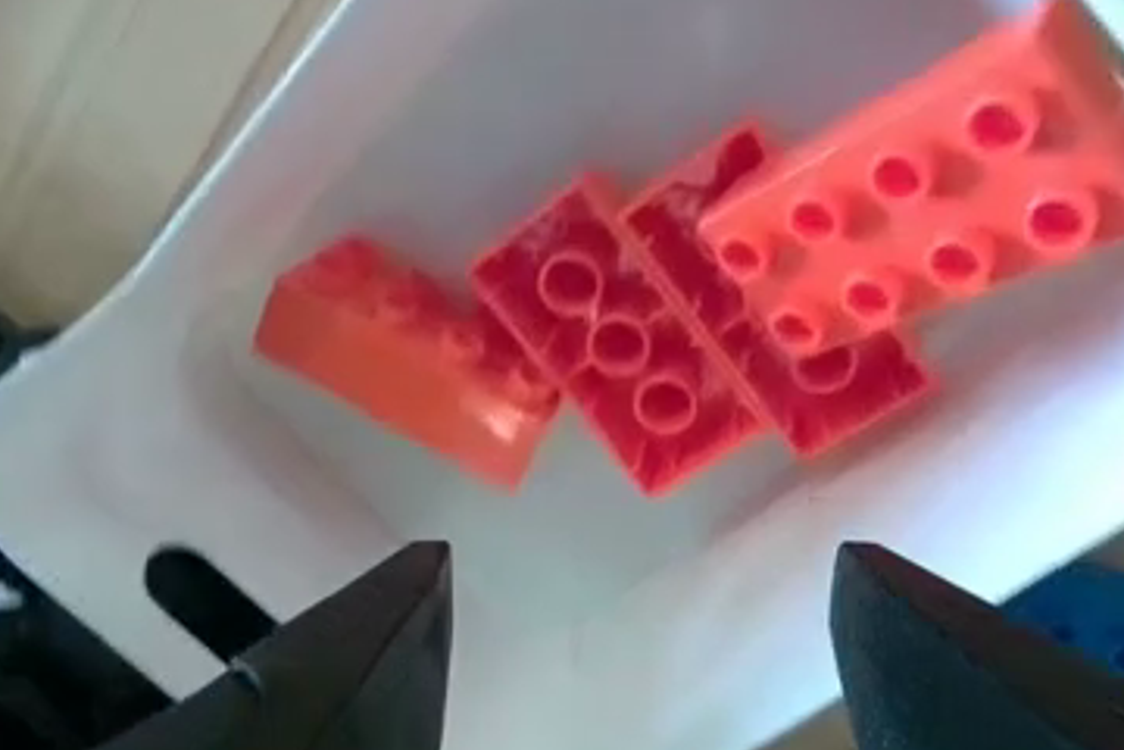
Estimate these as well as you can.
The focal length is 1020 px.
<question>Which side border of the image, left or right, has more space between it and the orange block at <366, 329>?
a: left
b: right</question>
<answer>b</answer>
<question>The orange block at <366, 329> would linger in the frame longest under a pan in which direction, right or left?
a: left
b: right</question>
<answer>a</answer>
